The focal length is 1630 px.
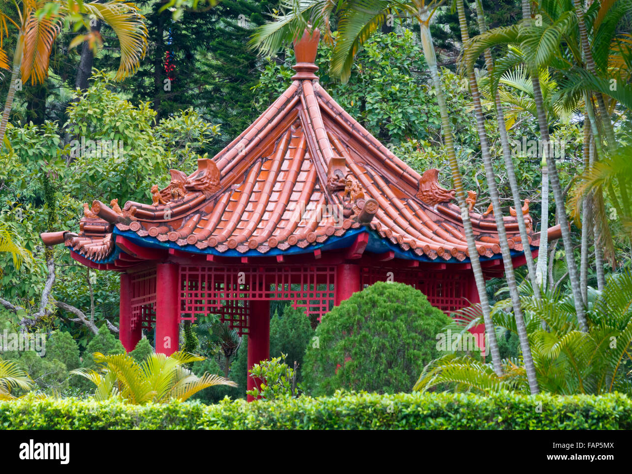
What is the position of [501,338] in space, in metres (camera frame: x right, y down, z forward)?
(3.59, 1.95, 31.55)

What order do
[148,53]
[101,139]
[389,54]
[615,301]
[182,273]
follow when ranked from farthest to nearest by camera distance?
[148,53] → [389,54] → [101,139] → [182,273] → [615,301]

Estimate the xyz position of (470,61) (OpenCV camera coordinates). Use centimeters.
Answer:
(159, -180, 1678)

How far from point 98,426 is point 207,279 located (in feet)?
24.8

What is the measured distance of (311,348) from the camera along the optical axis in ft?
58.3

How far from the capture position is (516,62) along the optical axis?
57.4 feet

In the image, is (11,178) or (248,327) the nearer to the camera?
(248,327)

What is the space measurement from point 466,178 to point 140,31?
735 inches

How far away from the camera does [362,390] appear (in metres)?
16.0

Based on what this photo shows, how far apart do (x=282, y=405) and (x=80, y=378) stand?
908 cm

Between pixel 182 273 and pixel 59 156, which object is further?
pixel 59 156

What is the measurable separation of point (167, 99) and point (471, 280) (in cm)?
3347

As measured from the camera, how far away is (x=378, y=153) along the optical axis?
24531mm

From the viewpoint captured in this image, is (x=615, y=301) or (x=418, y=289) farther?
(x=418, y=289)

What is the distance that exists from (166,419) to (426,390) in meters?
3.54

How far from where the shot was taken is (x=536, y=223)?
43.7 metres

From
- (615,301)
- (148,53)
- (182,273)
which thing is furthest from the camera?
(148,53)

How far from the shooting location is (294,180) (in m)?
23.2

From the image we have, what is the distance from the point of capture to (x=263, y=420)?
552 inches

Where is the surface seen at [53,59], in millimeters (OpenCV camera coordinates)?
(-8382, -5683, 52253)

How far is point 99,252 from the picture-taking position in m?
22.9

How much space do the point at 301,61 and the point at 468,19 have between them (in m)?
27.0

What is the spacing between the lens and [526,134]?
4094cm
